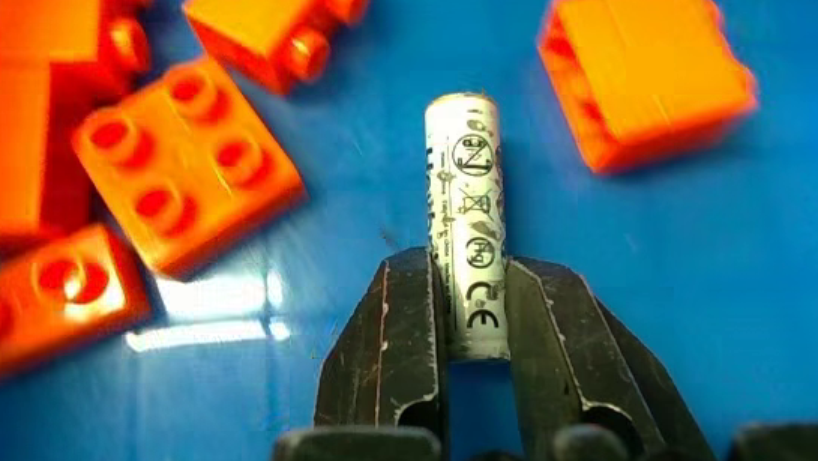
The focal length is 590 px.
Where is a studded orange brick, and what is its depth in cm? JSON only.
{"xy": [71, 292], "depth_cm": 9.8}
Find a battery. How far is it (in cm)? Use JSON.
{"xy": [461, 120], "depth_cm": 12.0}
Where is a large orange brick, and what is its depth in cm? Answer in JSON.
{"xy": [21, 186], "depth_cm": 9.9}
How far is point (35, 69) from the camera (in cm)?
10.6
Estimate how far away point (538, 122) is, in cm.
12.1
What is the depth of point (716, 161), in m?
0.121
